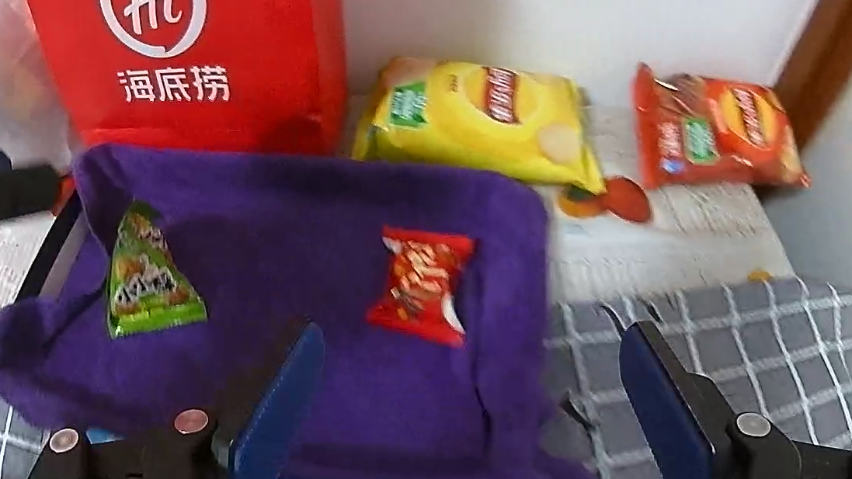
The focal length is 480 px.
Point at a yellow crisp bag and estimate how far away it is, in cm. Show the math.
Position in the image: (508, 123)
Edges: (369, 104), (584, 135)
Size in the image = √((584 − 369)² + (135 − 104)²) = 217 px
Actual size ≈ 17.0 cm
Distance = focal length × actual size / size in the image = 480 × 17.0 / 217 = 37.6 cm
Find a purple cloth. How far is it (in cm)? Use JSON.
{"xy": [275, 237], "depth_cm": 30.5}
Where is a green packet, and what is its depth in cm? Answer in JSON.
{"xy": [150, 294], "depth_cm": 24.0}
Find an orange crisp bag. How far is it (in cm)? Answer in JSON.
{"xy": [702, 130], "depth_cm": 38.7}
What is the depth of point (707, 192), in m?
0.400
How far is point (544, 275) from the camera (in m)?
0.288
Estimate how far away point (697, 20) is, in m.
0.399
